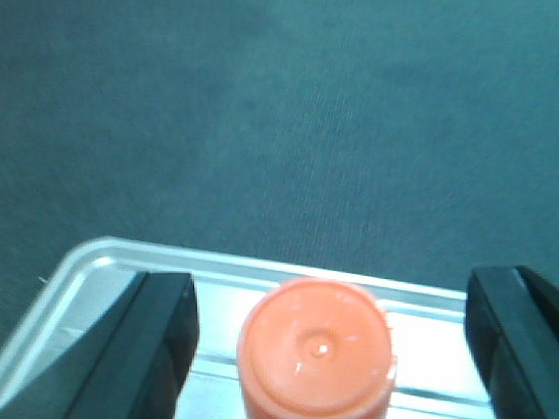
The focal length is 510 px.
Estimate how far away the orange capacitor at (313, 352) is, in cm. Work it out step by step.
Physical span ~ 3.9 cm
Endpoints: (237, 352), (391, 352)
Apparent span = 391 - 237 = 154 px
Depth = focal length * physical span / apparent span = 510 * 3.9 / 154 = 12.9 cm
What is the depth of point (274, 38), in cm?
42.4
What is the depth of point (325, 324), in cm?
13.6
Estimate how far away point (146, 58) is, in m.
0.388
